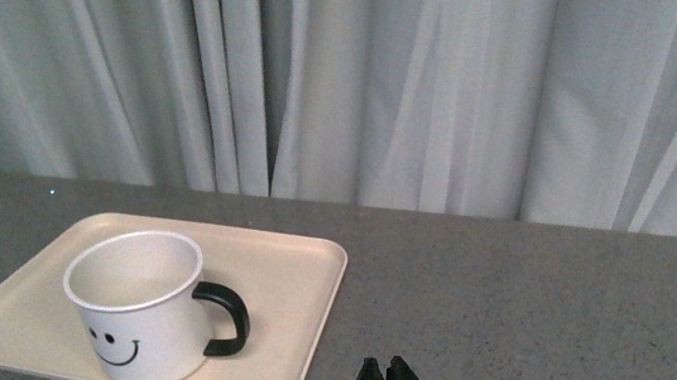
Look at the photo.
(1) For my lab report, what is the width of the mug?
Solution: about 8.3 cm
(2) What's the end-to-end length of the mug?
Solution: about 11.7 cm
